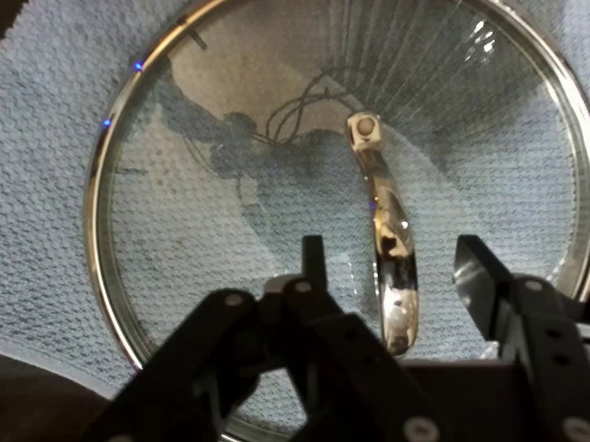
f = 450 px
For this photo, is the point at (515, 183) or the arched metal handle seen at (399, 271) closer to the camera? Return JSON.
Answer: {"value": "arched metal handle seen at (399, 271)"}
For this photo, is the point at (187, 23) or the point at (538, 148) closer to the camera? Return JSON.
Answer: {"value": "point at (187, 23)"}
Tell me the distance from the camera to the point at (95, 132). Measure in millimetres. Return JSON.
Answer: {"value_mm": 205}
